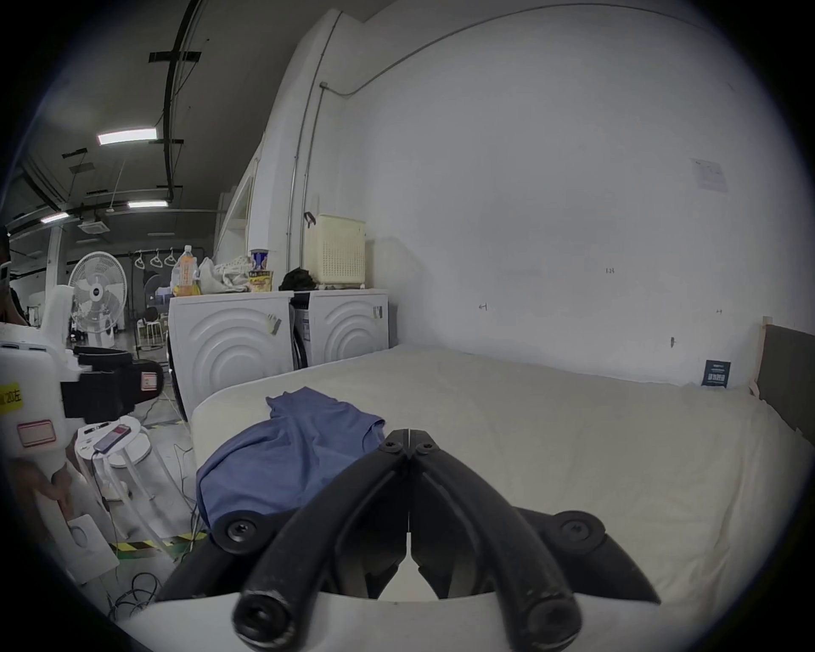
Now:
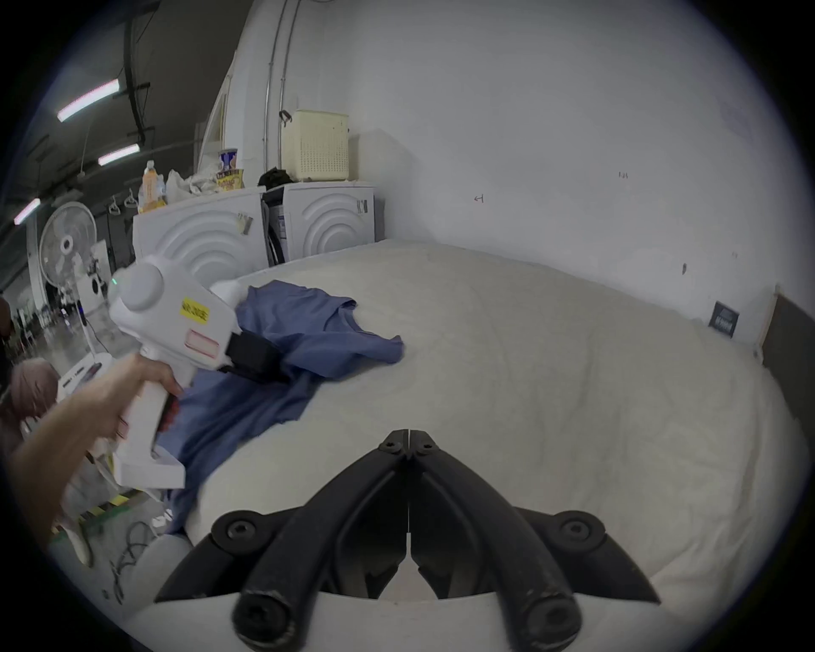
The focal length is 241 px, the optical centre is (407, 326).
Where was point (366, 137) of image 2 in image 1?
[380, 243]
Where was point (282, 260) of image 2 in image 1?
[305, 361]
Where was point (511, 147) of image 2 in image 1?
[509, 257]
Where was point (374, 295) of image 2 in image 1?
[398, 413]
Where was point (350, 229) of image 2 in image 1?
[367, 334]
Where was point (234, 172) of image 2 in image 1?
[265, 273]
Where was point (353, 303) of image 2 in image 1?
[382, 422]
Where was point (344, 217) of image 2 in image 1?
[361, 322]
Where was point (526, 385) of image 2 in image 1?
[519, 487]
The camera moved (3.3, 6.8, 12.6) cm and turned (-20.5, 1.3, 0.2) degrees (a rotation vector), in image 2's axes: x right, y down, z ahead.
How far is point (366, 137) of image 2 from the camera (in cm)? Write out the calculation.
Match in image 1: (380, 243)
Lens distortion: too large to triangulate
Depth ≈ 126.8 cm
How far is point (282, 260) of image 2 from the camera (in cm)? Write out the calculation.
Match in image 1: (305, 361)
Lens distortion: too large to triangulate
Depth ≈ 102.1 cm
